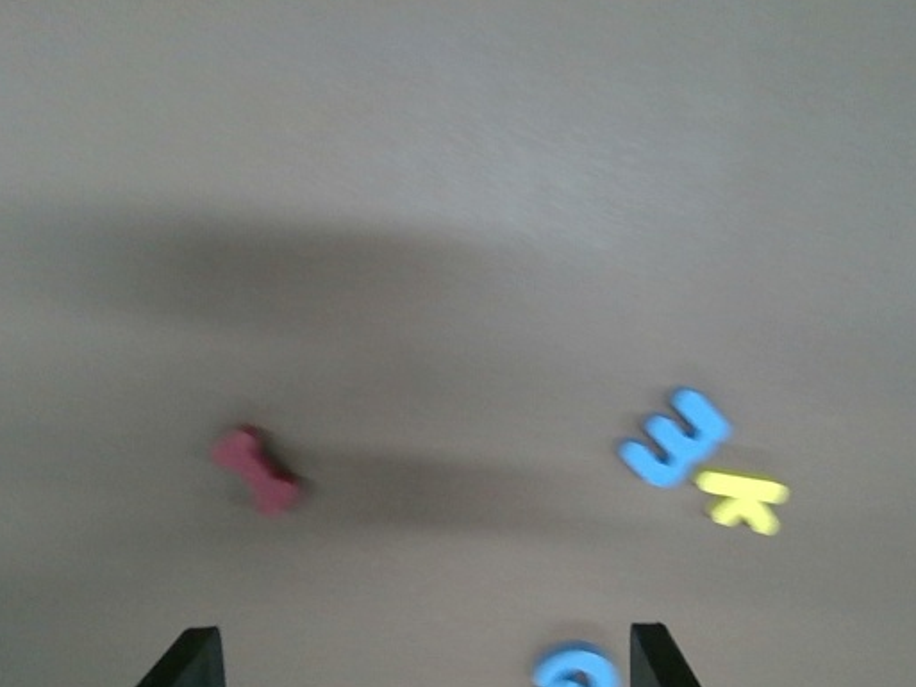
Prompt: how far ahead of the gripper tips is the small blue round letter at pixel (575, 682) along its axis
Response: Looks like 9.5 cm.

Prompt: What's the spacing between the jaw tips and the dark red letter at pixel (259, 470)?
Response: That's about 10.3 cm.

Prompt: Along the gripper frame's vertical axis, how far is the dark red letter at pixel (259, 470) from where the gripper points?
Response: For the arm to point straight at the dark red letter at pixel (259, 470), its up/down shift in the end effector's frame is 2.0 cm up.

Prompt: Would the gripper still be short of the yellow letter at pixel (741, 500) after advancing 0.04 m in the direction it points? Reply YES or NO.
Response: YES

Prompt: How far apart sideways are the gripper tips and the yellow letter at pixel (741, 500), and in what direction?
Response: 10.9 cm right to line up with the yellow letter at pixel (741, 500).

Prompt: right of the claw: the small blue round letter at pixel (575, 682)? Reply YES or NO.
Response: YES

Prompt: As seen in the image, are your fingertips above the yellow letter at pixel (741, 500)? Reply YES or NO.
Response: NO.

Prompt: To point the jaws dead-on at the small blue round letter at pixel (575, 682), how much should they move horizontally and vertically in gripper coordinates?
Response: The sideways and vertical offset from the gripper's axis to the small blue round letter at pixel (575, 682) is 5.1 cm right and 6.8 cm down.

